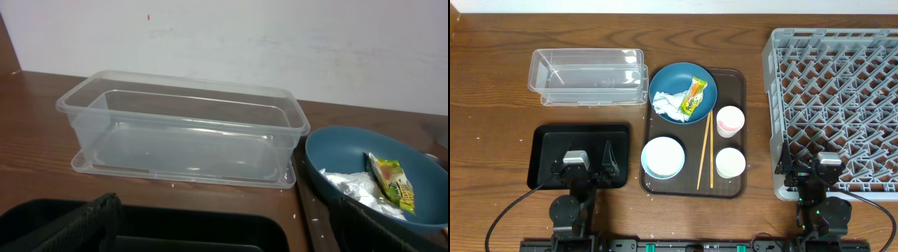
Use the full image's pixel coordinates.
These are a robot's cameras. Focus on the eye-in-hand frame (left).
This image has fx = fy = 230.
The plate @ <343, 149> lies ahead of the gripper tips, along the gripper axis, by 27.9 cm.
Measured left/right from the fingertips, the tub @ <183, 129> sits 5.7 cm left.
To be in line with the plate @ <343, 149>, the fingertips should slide 21.3 cm right.
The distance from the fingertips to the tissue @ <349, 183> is 27.3 cm.
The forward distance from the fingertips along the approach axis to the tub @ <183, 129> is 20.2 cm.
